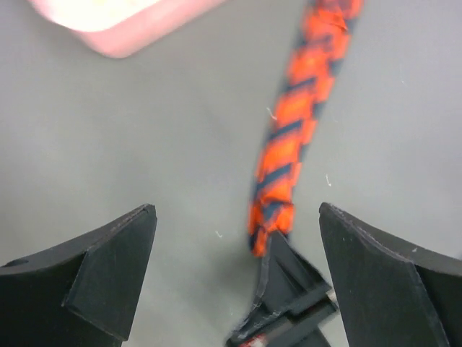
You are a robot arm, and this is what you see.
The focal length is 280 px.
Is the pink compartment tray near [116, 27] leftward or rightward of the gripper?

left

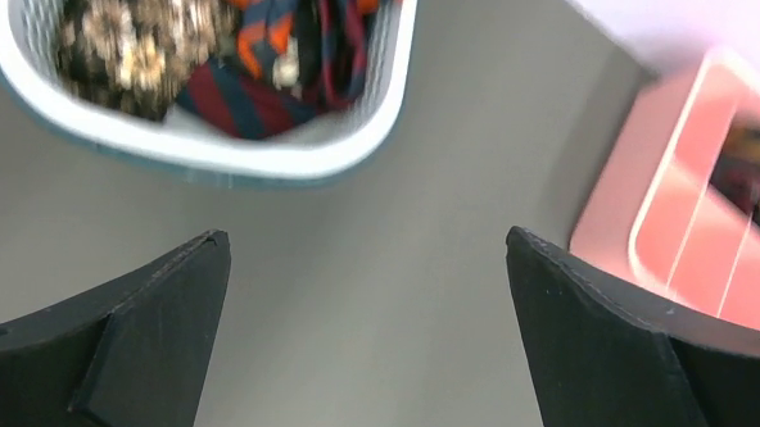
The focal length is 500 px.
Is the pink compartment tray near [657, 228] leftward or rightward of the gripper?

right

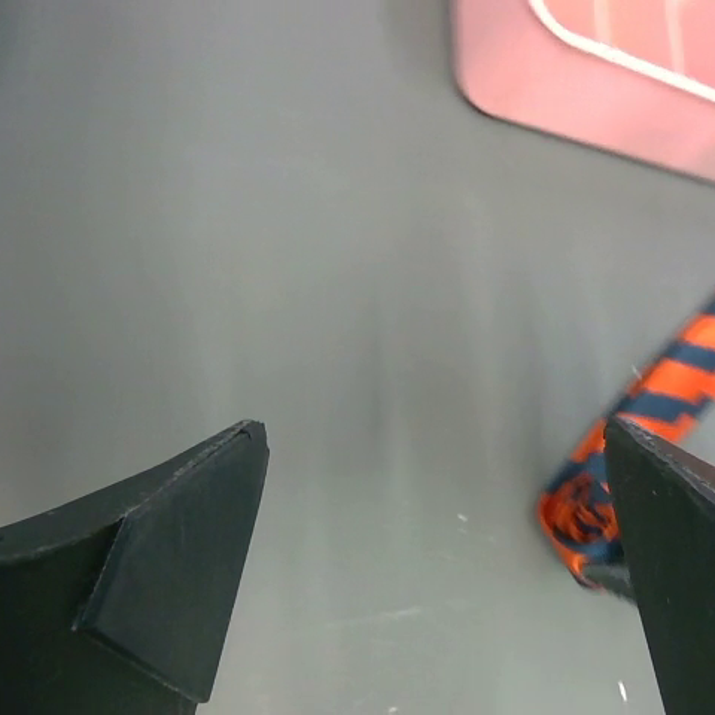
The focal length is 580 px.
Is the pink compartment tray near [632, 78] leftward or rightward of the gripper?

right

